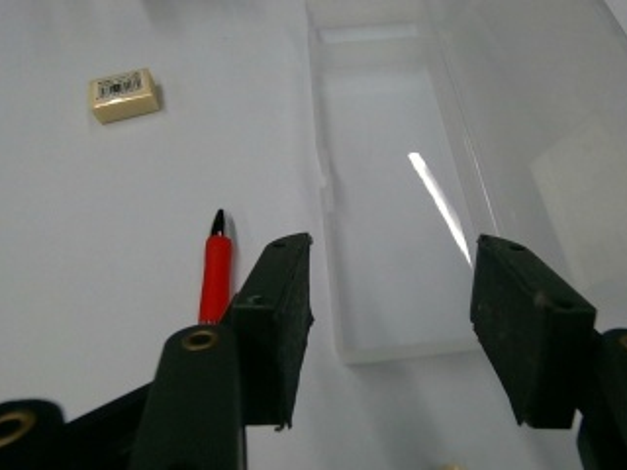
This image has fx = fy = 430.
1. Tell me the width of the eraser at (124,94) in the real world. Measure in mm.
About 24 millimeters, judging by the image.
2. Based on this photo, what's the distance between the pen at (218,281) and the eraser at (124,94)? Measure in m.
They're about 0.125 meters apart.
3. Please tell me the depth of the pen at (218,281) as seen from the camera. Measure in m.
Depth: 0.178 meters.
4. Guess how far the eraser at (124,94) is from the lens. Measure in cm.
Roughly 22.7 centimeters.
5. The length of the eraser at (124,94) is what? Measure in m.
I'd say 0.036 meters.
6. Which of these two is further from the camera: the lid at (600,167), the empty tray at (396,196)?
The farther one is the empty tray.
